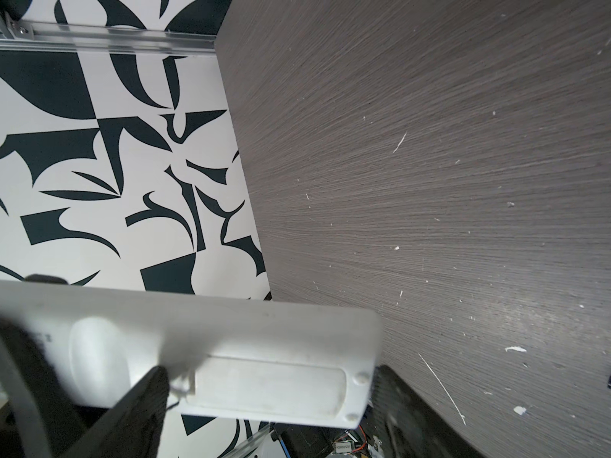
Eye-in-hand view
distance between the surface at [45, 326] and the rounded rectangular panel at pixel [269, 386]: 0.084 metres
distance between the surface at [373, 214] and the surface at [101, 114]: 0.602 metres
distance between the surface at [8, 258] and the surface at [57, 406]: 0.593 metres
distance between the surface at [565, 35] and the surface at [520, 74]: 0.026 metres
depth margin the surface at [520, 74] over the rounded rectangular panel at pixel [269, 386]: 0.122 metres
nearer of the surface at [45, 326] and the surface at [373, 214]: The surface at [45, 326]
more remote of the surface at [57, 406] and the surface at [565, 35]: The surface at [565, 35]
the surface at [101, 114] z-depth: 0.510 metres
